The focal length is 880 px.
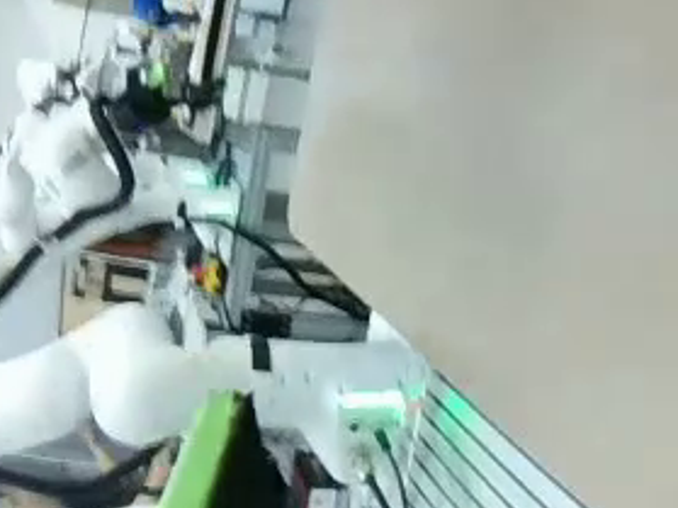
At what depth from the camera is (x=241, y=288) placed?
258.5cm

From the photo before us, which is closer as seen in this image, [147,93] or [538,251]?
[538,251]

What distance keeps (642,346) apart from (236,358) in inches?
27.27

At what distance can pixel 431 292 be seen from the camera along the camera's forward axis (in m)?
0.719

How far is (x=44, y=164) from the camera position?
1.214 metres

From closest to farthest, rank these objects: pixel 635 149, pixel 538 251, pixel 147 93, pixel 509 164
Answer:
pixel 635 149
pixel 538 251
pixel 509 164
pixel 147 93

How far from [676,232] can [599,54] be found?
0.140 meters

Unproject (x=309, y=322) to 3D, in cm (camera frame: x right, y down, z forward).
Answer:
(-9.2, 21.0, 268.5)

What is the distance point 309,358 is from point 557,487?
0.420 meters

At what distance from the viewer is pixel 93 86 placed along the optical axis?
117.3cm

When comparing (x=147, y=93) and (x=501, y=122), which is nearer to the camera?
(x=501, y=122)

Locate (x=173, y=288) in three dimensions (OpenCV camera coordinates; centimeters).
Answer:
(-65.8, 14.1, 343.4)

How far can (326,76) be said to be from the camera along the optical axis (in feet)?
3.794

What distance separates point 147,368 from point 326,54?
491mm

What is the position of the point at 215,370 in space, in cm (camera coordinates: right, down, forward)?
(-14.9, 14.0, 103.4)

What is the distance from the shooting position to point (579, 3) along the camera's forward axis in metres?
0.523

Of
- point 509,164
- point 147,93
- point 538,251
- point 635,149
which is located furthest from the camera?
point 147,93

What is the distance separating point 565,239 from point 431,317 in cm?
21.6

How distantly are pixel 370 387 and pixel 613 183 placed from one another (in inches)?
25.86

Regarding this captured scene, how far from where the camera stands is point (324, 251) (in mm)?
1061

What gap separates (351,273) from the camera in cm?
93.4

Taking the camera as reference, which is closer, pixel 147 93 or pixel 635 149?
pixel 635 149

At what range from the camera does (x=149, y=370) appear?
97.7 centimetres
